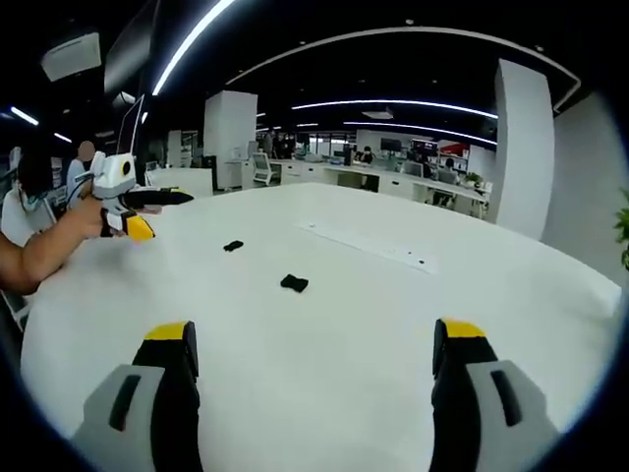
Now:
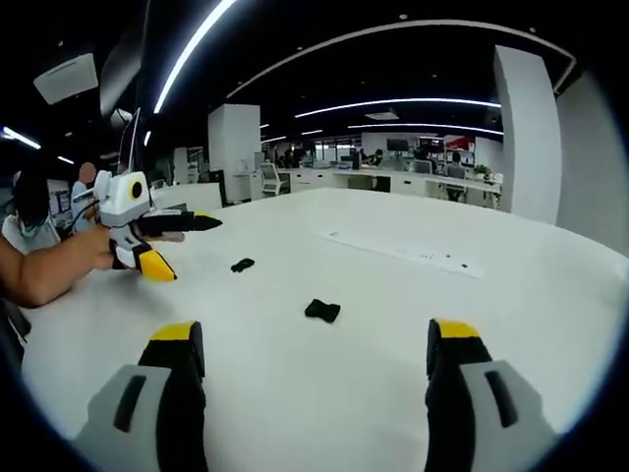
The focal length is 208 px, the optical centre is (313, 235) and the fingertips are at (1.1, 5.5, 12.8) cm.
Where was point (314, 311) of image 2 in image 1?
[287, 283]
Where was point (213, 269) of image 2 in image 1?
[205, 248]
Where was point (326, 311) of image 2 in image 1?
[297, 283]
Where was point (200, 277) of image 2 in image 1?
[192, 253]
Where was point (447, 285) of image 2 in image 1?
[407, 279]
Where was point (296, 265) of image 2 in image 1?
[278, 250]
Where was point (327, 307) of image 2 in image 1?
[298, 281]
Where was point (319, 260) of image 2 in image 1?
[299, 247]
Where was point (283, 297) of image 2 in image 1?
[265, 277]
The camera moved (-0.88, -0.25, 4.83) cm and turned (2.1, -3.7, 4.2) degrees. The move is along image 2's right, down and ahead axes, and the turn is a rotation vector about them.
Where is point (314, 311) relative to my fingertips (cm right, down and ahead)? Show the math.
In image 1: (287, 283)
Lens distortion: too large to triangulate
Depth ≈ 17.9 cm
Right of the camera ≈ 0.2 cm
Down from the camera ≈ 6.9 cm
Offset = (right, down, depth) - fingertips = (0.2, 6.9, 17.9) - (1.1, 5.5, 12.8) = (-0.9, 1.4, 5.1) cm
Between the fingers? no
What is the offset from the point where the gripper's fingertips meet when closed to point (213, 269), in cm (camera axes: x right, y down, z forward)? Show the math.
In image 1: (205, 248)
Lens distortion: too large to triangulate
Depth ≈ 26.4 cm
Right of the camera ≈ -13.9 cm
Down from the camera ≈ 4.8 cm
Offset = (right, down, depth) - fingertips = (-13.9, 4.8, 26.4) - (1.1, 5.5, 12.8) = (-15.0, -0.7, 13.6) cm
Between the fingers? no
